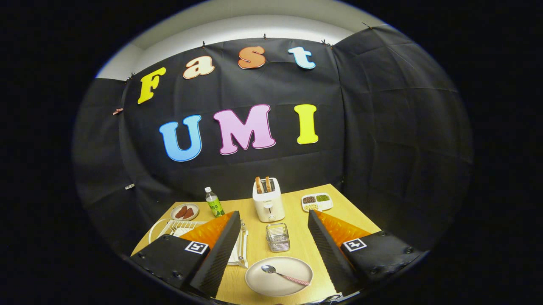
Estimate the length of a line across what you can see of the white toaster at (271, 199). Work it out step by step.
Actual size ≈ 11.7 cm
Opposite edges: (254, 203), (281, 197)
Apparent size = √((281 − 254)² + (203 − 197)²) = 28 px
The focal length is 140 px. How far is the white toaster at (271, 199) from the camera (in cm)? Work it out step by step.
Distance = focal length × actual size / apparent size = 140 × 11.7 / 28 = 58.5 cm
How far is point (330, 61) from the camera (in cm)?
79.7
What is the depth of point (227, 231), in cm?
9.3
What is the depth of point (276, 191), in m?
0.584
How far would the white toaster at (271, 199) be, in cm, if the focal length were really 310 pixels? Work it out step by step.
Distance = focal length × actual size / apparent size = 310 × 11.7 / 28 = 129.5 cm
